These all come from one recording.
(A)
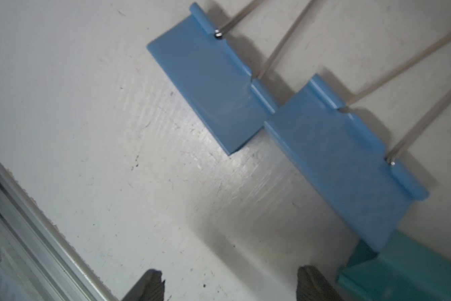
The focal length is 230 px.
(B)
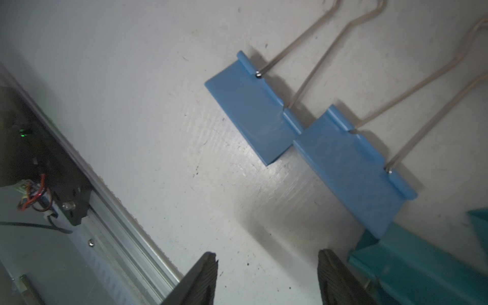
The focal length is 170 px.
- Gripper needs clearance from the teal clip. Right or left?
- Left.
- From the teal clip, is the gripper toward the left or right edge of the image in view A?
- Left.
